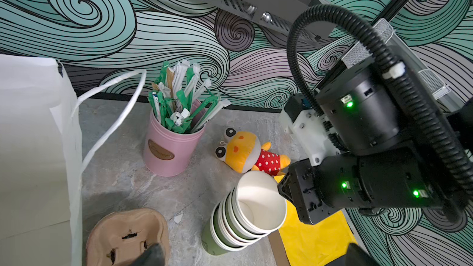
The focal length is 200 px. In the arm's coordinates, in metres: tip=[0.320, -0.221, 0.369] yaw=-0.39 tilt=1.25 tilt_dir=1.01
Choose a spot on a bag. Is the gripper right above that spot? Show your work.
Bag: pixel (35, 249)
Spot straight below the gripper: below the picture
Gap right in the picture: about -0.189 m
Gap up in the picture: about 0.065 m
Picture right, in the arm's axes = (cos(yaw), sin(yaw)) = (cos(-0.39), sin(-0.39)) = (0.925, -0.380)
Picture up, in the arm's axes = (-sin(yaw), cos(yaw)) = (0.380, 0.925)
Move = gap right * picture right + gap up * picture up = -0.189 * (0.925, -0.380) + 0.065 * (0.380, 0.925) = (-0.150, 0.132) m
New position = tip + move = (0.320, -0.221) + (-0.150, 0.132) = (0.170, -0.089) m
Length of the move = sqrt((-0.150)^2 + 0.132^2) = 0.200 m
Lined up (within 0.02 m)? 0.200 >= 0.02, so no
